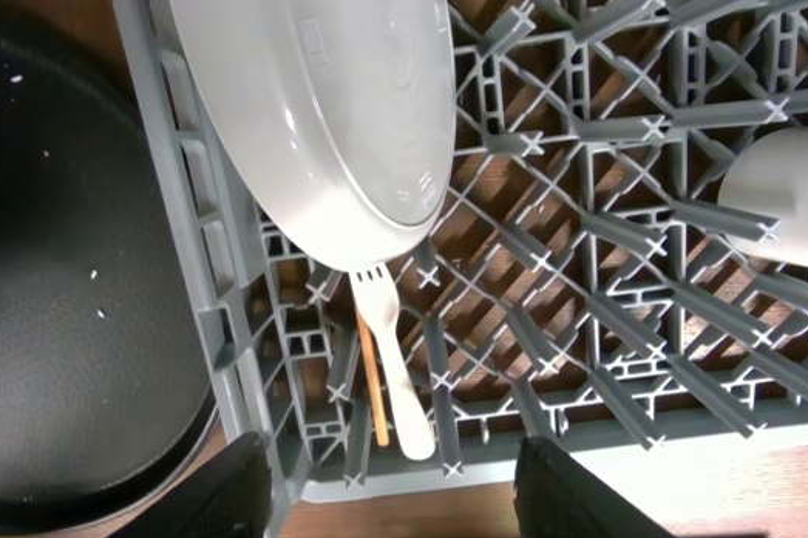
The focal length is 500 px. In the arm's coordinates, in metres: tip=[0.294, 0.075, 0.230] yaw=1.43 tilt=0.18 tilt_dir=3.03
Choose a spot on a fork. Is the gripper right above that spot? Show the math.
Fork: pixel (374, 291)
Where the gripper would land: (396, 245)
Offset right in the image ≈ -0.013 m
Offset up in the image ≈ -0.023 m
Image right, in the arm's axes = (cos(yaw), sin(yaw)) = (cos(1.43), sin(1.43)) = (0.140, 0.990)
Image up, in the arm's axes = (-sin(yaw), cos(yaw)) = (-0.990, 0.140)
Move = offset right × image right + offset up × image up = -0.013 × (0.140, 0.990) + (-0.023) × (-0.990, 0.140) = (0.021, -0.016) m
Target = tip + move = (0.294, 0.075) + (0.021, -0.016) = (0.315, 0.059) m
Length of the move = √(0.021² + (-0.016)²) = 0.026 m
Lined up (within 0.02 m)? 0.026 ≥ 0.02, so no
